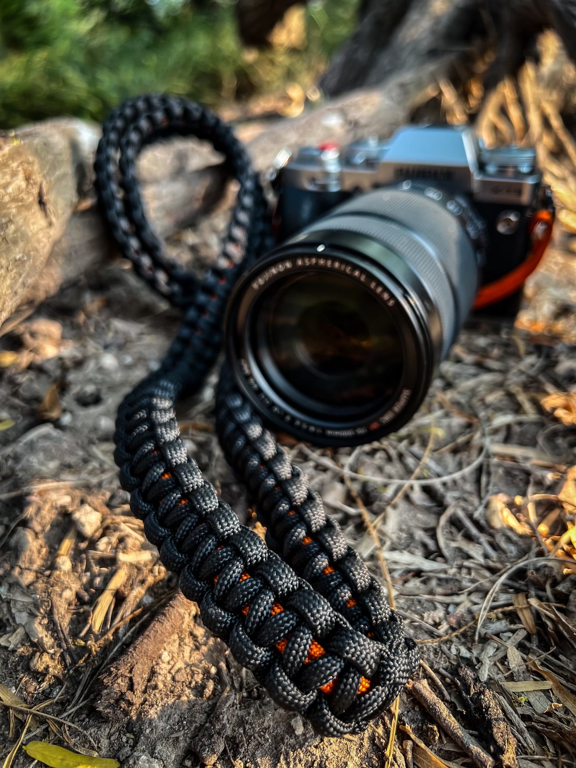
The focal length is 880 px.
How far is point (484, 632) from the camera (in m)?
0.278
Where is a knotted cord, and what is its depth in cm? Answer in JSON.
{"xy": [187, 520], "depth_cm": 27.0}
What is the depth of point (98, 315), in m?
0.424
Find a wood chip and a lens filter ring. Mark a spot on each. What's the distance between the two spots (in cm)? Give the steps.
Wood chip: pixel (108, 597), depth ≈ 27.9 cm
Lens filter ring: pixel (310, 393), depth ≈ 34.2 cm
Gap across the image ≈ 9.2 cm
Depth gap = 34.2 - 27.9 = 6.3 cm
Straight-line distance = √(gap across the image² + depth gap²) = √(9.2² + 6.3²) = 11.2 cm
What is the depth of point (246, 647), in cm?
24.3
